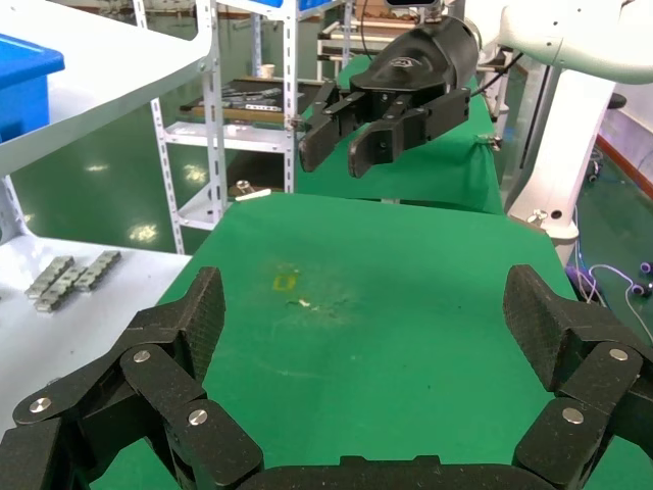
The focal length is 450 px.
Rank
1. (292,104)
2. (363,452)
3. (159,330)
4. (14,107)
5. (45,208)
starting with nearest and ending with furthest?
(159,330)
(14,107)
(363,452)
(292,104)
(45,208)

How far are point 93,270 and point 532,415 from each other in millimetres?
773

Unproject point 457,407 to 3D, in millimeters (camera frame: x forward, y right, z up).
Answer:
(490, 146, -182)

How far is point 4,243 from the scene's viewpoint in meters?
0.931

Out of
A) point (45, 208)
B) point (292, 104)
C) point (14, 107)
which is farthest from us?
point (45, 208)

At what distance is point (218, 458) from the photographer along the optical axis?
0.077m

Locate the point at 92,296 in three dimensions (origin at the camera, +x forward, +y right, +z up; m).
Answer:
(0.799, -0.421, -0.093)

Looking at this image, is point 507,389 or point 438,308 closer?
point 507,389

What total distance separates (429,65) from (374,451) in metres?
0.366

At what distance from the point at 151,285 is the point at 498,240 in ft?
2.104

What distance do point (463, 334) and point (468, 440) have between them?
161 millimetres

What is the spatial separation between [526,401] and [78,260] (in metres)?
0.826

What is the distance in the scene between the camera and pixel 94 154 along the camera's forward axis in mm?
2906

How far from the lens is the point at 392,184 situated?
55.54 inches

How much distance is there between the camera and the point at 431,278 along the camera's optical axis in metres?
0.689

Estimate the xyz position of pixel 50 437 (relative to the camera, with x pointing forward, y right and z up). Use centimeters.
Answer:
(8.4, -5.3, -3.7)

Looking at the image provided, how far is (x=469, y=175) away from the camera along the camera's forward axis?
1369 millimetres

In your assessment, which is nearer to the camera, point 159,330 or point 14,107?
point 159,330

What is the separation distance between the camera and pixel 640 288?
2060mm

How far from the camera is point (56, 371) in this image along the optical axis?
649 millimetres

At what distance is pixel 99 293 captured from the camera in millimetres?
807

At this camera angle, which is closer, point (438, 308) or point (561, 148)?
point (438, 308)

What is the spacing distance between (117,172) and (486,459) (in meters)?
2.770
